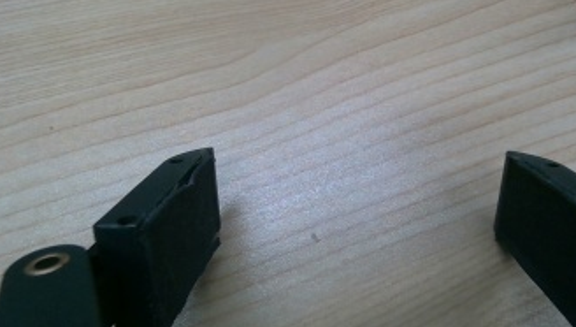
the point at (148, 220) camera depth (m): 0.067
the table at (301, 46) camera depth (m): 0.135
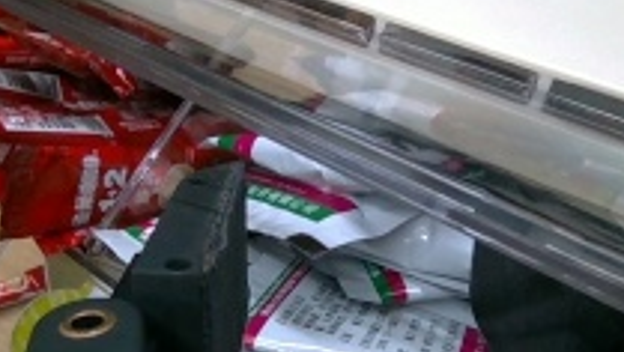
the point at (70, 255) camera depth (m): 0.175
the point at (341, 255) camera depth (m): 0.172
